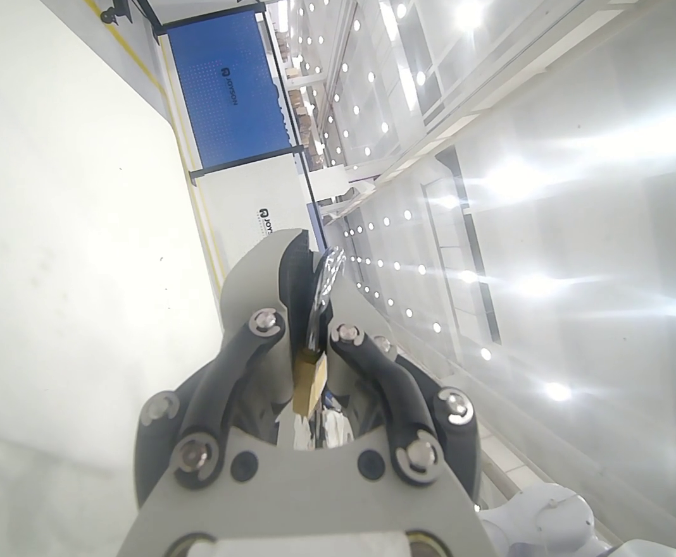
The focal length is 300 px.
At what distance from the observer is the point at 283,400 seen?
0.10 m

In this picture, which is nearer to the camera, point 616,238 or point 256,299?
point 256,299

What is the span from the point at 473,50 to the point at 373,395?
16.586ft

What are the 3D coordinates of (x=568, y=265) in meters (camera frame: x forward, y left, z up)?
(3.812, -2.858, 0.162)

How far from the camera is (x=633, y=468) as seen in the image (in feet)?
11.92

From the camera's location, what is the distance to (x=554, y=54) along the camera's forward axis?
3095 mm

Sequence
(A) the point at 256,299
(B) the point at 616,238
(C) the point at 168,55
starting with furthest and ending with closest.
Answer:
(B) the point at 616,238
(C) the point at 168,55
(A) the point at 256,299

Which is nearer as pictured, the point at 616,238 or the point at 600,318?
the point at 616,238

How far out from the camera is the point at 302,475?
0.06 meters

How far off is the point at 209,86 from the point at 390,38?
3.25 meters

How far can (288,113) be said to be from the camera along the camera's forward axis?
2989 mm

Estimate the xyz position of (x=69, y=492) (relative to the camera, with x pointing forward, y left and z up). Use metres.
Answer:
(0.194, 0.186, -0.150)

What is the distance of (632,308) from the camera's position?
3.32 meters

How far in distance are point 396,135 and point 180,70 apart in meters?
3.81

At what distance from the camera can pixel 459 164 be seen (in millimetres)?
4880

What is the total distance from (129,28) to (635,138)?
15.447 ft

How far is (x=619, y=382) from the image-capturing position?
361.4 centimetres

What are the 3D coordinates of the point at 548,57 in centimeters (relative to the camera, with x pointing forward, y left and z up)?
(312.6, -232.3, 241.3)

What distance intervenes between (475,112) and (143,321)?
4.88 m

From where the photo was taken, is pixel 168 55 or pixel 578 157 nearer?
pixel 168 55

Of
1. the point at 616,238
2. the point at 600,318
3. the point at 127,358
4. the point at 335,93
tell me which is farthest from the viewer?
the point at 335,93

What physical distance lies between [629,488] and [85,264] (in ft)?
18.99

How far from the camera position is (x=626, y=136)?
2921mm
